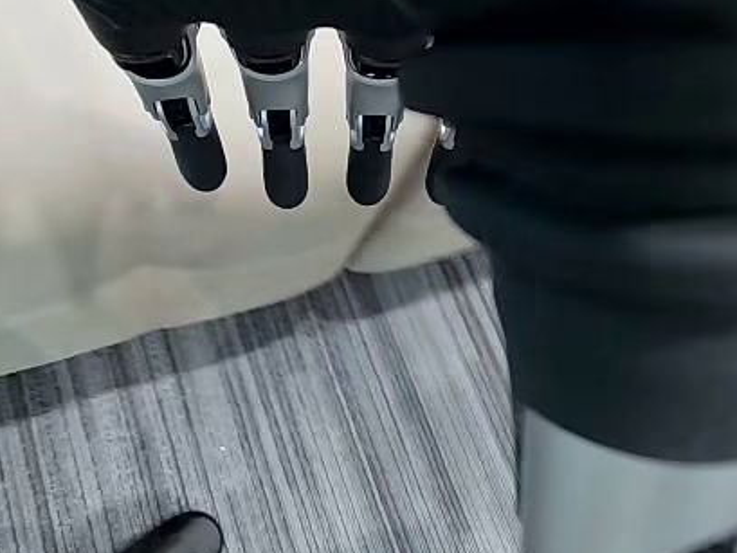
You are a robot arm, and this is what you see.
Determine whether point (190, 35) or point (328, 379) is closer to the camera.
Point (190, 35) is closer to the camera.
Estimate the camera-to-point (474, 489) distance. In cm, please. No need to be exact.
Approximately 67cm.
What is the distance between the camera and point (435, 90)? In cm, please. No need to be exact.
It's about 7cm away.
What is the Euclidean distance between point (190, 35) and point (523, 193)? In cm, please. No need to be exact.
The distance is about 10cm.
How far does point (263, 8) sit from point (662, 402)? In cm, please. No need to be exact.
They're about 7cm apart.
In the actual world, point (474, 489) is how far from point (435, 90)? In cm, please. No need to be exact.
roughly 67cm
